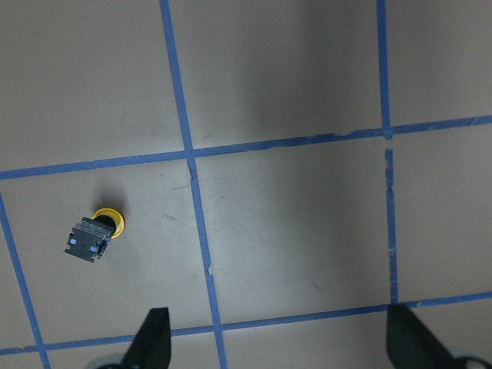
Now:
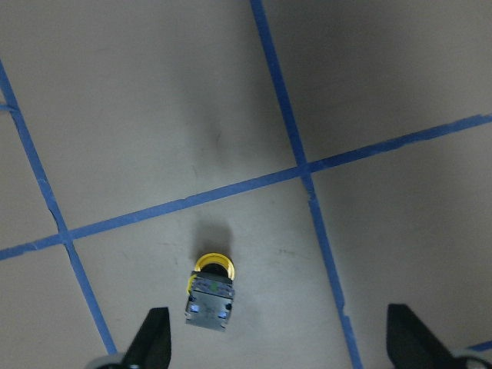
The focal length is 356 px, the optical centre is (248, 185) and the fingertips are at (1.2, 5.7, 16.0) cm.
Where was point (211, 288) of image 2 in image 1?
[90, 230]
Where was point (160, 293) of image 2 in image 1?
[62, 232]
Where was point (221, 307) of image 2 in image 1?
[92, 244]
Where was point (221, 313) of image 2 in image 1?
[92, 248]
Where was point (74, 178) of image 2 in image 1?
[4, 131]
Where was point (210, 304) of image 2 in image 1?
[85, 241]
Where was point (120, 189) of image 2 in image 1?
[39, 145]
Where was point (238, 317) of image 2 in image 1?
[122, 262]
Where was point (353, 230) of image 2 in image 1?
[223, 207]
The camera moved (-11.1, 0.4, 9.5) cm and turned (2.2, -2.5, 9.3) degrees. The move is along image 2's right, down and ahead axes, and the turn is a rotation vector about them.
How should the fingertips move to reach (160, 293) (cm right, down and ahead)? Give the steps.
In image 1: (62, 232)
Lens distortion: small
With the camera's turn undone = (62, 232) rotated by (-2.2, 2.5, -9.3) degrees = (91, 273)
Shift in x = 91 - 160 = -69 px
Pixels from centre = 91 - 248 = -157 px
Depth = (focal length * move right - pixels from centre * move ahead) / shift = (356 * (-11.1) - (-157) * 9.5) / (-69) = (-3951.6 - (-1491.5)) / (-69) = -2460.1 / (-69) = 35.7 cm
Right of the camera = (x - centre x) * depth / focal length = (160 - 248) * 35.7 / 356 = -8.8 cm
Down from the camera = (y - centre y) * depth / focal length = (293 - 185) * 35.7 / 356 = 10.8 cm
Offset = (right, down, depth) - fingertips = (-8.8, 10.8, 35.7) - (1.2, 5.7, 16.0) = (-10.0, 5.1, 19.7) cm
Between the fingers? no
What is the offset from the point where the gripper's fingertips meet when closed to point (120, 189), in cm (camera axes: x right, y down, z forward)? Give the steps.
In image 1: (39, 145)
Lens distortion: small
With the camera's turn undone = (39, 145) rotated by (-2.2, 2.5, -9.3) degrees = (57, 192)
Shift in x = 57 - 120 = -63 px
Pixels from centre = 57 - 248 = -191 px
Depth = (focal length * move right - pixels from centre * move ahead) / shift = (356 * (-11.1) - (-191) * 9.5) / (-63) = (-3951.6 - (-1814.5)) / (-63) = -2137.1 / (-63) = 33.9 cm
Right of the camera = (x - centre x) * depth / focal length = (120 - 248) * 33.9 / 356 = -12.2 cm
Down from the camera = (y - centre y) * depth / focal length = (189 - 185) * 33.9 / 356 = 0.4 cm
Offset = (right, down, depth) - fingertips = (-12.2, 0.4, 33.9) - (1.2, 5.7, 16.0) = (-13.4, -5.3, 17.9) cm
Between the fingers? no
